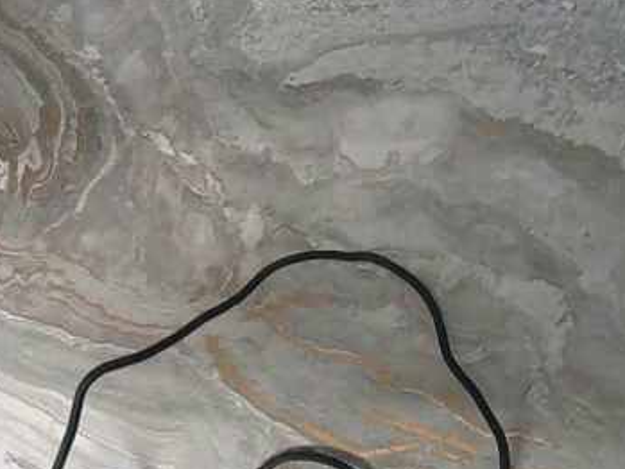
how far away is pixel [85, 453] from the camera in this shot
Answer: 17 cm
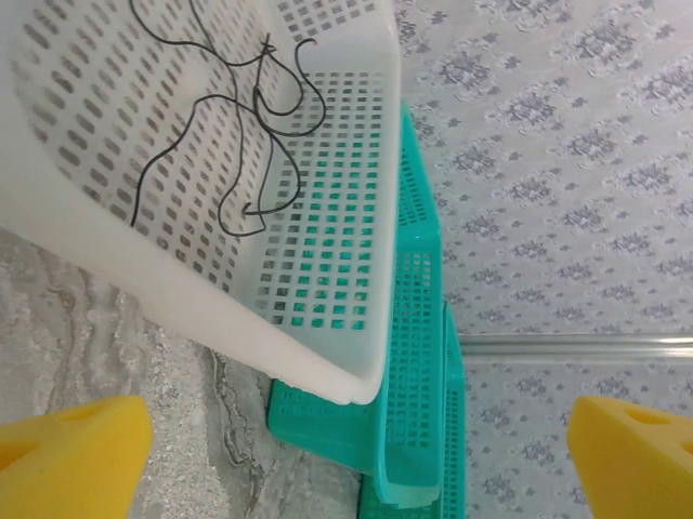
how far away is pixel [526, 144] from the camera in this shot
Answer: 49 cm
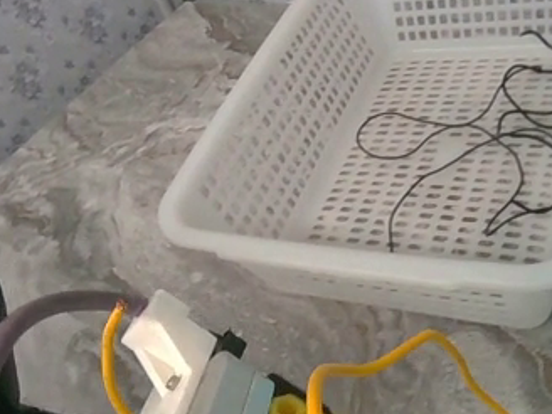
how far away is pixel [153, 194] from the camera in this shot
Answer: 61 cm
